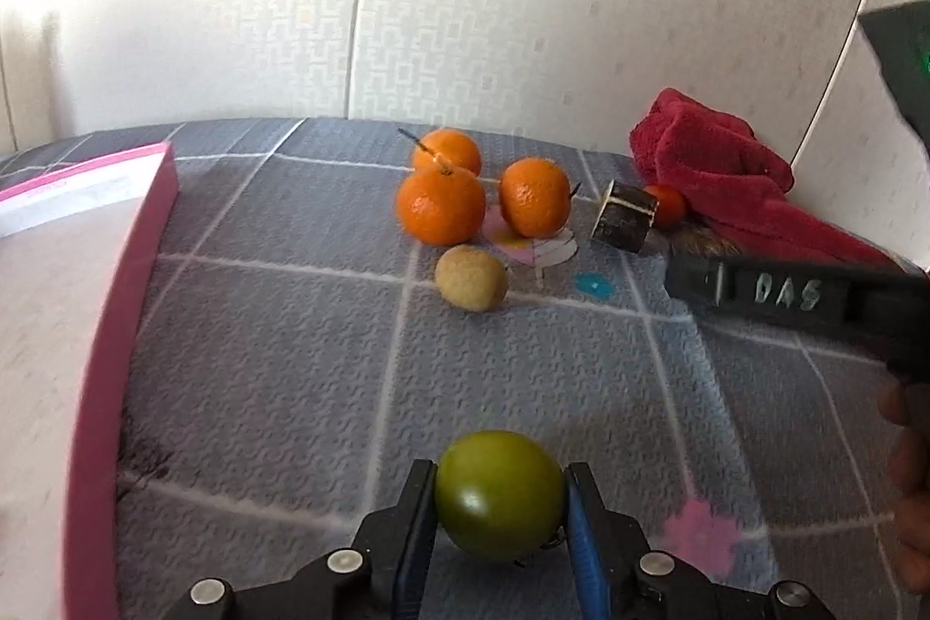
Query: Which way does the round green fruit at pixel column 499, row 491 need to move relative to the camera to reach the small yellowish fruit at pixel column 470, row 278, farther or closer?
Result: farther
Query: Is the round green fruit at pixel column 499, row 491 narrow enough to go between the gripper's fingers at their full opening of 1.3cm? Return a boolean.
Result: False
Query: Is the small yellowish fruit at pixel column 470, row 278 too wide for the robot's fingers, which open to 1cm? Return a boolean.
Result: True
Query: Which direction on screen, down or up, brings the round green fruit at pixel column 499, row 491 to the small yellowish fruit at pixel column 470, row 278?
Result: up
